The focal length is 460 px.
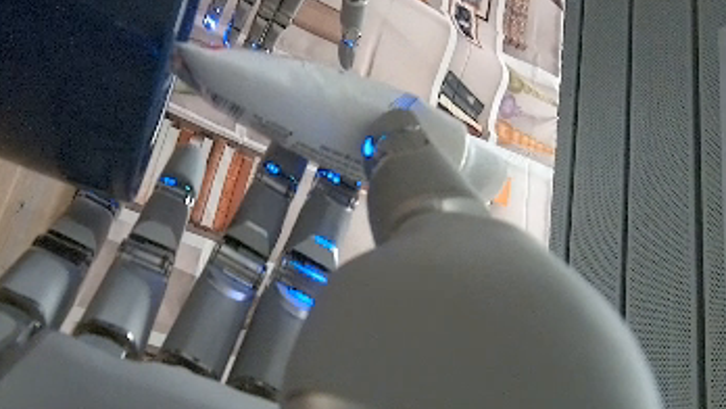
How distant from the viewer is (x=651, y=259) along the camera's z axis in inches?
64.48

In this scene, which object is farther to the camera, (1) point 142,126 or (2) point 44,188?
(2) point 44,188

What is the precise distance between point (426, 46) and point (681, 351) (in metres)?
1.07

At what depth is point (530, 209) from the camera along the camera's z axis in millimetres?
1022

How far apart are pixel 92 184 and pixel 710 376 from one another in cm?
163.1

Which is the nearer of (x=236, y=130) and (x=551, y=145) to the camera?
(x=236, y=130)

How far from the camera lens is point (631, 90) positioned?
76.95 inches

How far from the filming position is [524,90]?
111.5 centimetres

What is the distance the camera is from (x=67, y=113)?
0.276 feet

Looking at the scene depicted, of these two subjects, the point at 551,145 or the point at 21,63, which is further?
the point at 551,145

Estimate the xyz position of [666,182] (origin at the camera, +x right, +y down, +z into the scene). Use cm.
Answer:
(87.9, -4.7, 170.6)

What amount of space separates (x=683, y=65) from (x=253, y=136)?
5.269ft

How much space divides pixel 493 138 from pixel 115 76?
3.254 feet

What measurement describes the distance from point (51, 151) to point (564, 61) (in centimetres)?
243.2

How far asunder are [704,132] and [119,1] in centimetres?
188.5

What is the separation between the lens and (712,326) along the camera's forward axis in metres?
1.44

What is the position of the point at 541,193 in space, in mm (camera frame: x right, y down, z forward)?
(334, -15, 1051)

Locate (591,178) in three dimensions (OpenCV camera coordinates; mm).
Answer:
(775, -73, 1941)

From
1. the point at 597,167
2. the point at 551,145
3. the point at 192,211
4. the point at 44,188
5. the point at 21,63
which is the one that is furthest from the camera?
the point at 597,167

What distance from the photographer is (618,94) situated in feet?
6.53

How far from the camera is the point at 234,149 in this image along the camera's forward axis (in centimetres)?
71.7

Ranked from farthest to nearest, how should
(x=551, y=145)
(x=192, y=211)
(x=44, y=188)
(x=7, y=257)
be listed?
(x=551, y=145), (x=192, y=211), (x=44, y=188), (x=7, y=257)

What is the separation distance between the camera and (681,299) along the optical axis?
152.8 centimetres
